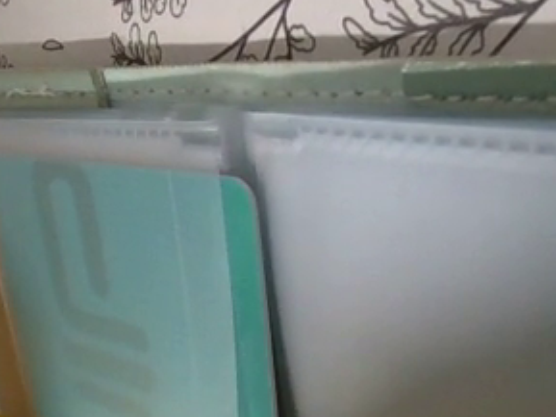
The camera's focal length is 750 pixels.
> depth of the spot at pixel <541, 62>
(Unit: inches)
2.5 inches
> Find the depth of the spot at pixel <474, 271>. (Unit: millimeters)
65 millimeters
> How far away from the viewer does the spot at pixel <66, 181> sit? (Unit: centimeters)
9.8 centimeters
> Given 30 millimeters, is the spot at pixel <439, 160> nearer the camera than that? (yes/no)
No
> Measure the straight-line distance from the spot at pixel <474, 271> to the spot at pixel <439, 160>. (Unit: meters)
0.010 meters
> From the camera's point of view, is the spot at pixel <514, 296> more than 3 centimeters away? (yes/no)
Yes
